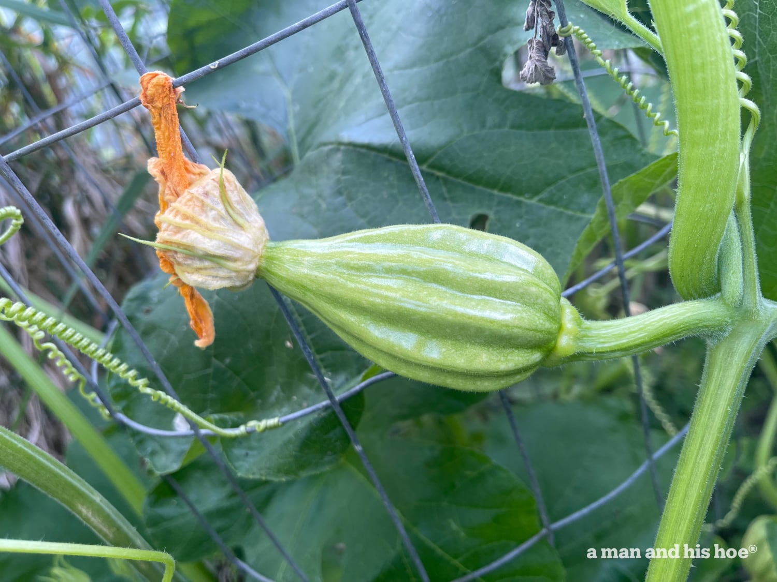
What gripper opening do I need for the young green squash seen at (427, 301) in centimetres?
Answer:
4.0 cm or so.
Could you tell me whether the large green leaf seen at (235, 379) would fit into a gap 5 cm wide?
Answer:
nope
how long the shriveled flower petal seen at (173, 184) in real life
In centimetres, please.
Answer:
Around 7.0 cm long.
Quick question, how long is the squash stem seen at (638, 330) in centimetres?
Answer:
5.0 cm or so.
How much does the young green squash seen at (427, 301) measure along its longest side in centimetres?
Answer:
7.9 cm or so.
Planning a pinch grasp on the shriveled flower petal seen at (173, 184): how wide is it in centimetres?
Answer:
Just about 1.3 cm.
